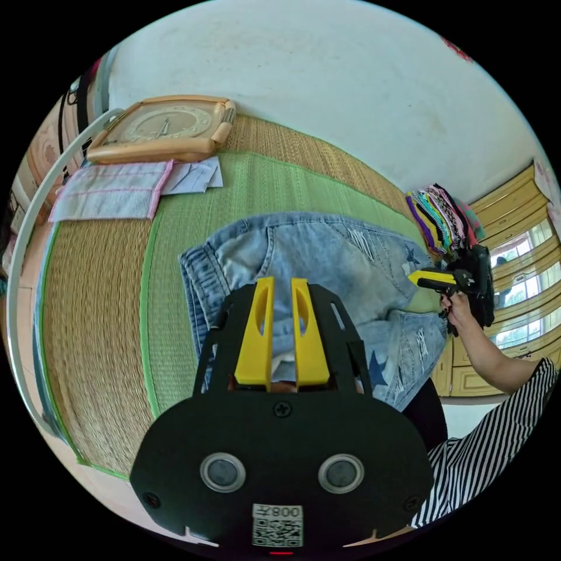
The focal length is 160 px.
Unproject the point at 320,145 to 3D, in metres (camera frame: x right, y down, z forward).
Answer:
(0.153, -0.557, 0.500)

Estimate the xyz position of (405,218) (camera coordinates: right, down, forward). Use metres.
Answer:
(0.641, -0.351, 0.667)

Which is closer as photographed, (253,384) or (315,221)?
(253,384)

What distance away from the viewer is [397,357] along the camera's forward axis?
34.1 centimetres

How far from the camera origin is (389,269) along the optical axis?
0.448m

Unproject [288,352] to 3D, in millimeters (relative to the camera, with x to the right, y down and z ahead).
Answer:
(10, 97, 230)

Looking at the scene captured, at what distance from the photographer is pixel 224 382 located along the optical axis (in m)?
0.059

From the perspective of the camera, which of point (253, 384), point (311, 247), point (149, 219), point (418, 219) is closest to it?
point (253, 384)

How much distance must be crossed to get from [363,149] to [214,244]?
32.62 inches

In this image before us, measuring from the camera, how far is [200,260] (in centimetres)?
22.6

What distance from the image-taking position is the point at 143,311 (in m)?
0.187

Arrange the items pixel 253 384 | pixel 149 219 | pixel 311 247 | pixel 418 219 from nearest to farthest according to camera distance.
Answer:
pixel 253 384 → pixel 149 219 → pixel 311 247 → pixel 418 219

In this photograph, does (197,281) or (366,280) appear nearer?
(197,281)

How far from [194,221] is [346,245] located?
321 millimetres

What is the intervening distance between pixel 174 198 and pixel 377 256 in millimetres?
523

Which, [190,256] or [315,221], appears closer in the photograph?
[190,256]

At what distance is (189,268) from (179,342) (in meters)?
0.108

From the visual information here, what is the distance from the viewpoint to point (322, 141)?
1.711ft

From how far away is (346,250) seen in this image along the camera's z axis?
0.349 metres

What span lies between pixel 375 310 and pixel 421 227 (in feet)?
2.808

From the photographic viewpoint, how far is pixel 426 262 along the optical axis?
23.67 inches

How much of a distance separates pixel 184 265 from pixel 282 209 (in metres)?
0.234

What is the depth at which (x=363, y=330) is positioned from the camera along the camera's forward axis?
30.1cm
